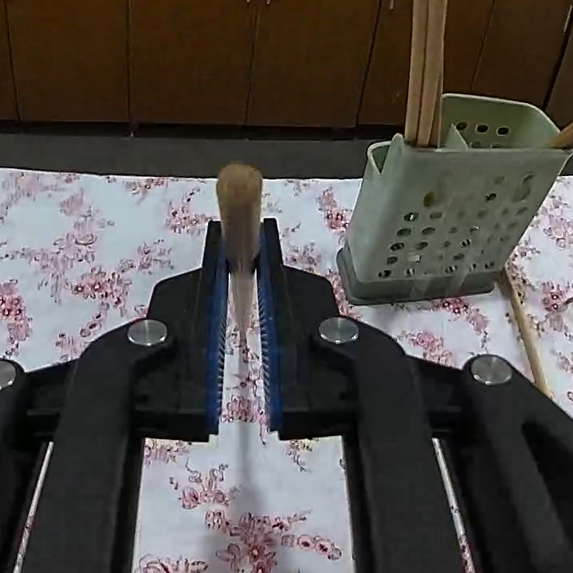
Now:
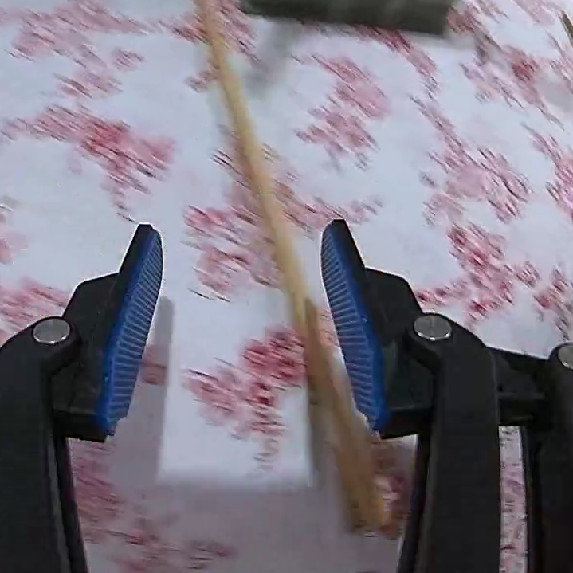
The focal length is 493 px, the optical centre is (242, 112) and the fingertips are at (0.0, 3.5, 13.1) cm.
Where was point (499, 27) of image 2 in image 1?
[532, 265]
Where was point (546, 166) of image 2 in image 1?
[567, 380]
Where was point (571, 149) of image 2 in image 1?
out of view
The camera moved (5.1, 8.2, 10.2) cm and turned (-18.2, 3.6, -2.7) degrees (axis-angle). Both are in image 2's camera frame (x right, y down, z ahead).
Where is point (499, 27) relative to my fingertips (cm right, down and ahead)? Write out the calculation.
Same point in image 1: (532, 265)
Lens distortion: too large to triangulate
Depth ~ 30.1 cm
Right of the camera ~ 17.6 cm
Down from the camera ~ -5.8 cm
From the fingertips = (right, down, depth) - fingertips = (17.6, -5.8, 30.1) - (0.0, 3.5, 13.1) = (17.6, -9.3, 17.0) cm
If I closed now, would that point be between the fingertips? no
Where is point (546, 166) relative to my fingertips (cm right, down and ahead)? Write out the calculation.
Same point in image 1: (567, 380)
Lens distortion: too large to triangulate
Depth ~ 21.8 cm
Right of the camera ~ 15.7 cm
Down from the camera ~ 2.8 cm
From the fingertips = (right, down, depth) - fingertips = (15.7, 2.8, 21.8) - (0.0, 3.5, 13.1) = (15.7, -0.7, 8.7) cm
If I closed now, would that point be between the fingertips? no
